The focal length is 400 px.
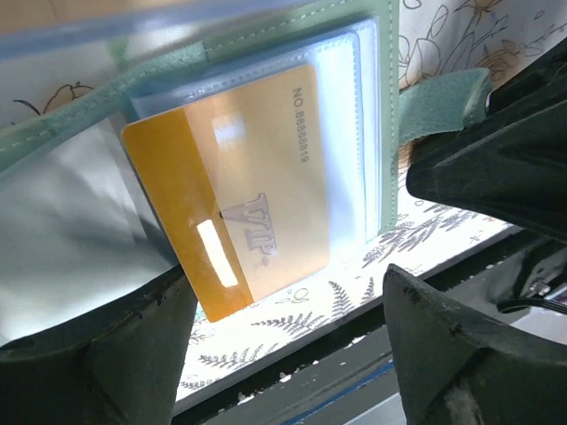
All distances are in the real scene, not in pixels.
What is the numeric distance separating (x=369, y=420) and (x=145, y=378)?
1.024 ft

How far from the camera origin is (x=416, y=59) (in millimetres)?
140

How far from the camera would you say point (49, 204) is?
0.112 meters

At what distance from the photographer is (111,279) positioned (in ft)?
0.446

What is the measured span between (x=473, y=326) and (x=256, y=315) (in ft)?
0.397

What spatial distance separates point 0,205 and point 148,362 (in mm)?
57

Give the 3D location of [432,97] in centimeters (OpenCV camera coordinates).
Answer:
(5.3, -4.1, 14.0)

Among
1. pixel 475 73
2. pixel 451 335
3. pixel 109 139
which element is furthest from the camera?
pixel 475 73

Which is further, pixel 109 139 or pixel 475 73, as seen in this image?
pixel 475 73

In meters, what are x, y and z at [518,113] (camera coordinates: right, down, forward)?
(0.071, -0.030, 0.120)

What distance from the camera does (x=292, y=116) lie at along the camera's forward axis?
0.117 meters

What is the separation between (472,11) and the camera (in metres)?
0.138

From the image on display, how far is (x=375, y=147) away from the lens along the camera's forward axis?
0.465ft

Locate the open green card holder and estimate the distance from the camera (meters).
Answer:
(387,113), 0.139 meters

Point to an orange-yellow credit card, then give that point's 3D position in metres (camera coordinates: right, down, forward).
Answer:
(240, 197), at (-0.013, -0.005, 0.124)

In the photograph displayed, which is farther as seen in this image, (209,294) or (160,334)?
(209,294)

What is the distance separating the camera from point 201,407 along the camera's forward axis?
22.4cm

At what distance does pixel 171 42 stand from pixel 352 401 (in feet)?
0.948

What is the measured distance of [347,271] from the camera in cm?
20.1
